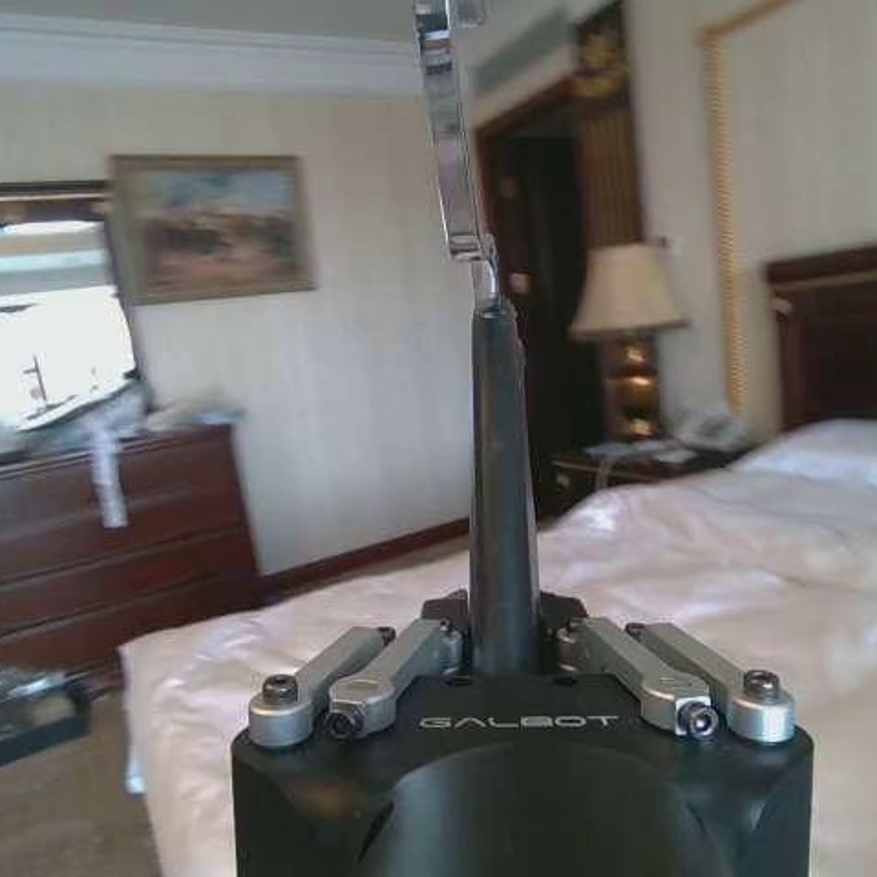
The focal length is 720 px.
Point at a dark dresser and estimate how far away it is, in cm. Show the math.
Position in the image: (10, 567)
Endpoints: (50, 460), (111, 680)
Size in pixels = sqrt((111 - 50)**2 + (680 - 460)**2) = 228 px
Real size ~ 84.8 cm
Distance = focal length * real size / size in pixels = 720 * 84.8 / 228 = 267.8 cm
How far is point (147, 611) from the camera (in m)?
2.714
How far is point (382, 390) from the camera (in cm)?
367.7
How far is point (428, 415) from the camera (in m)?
3.814
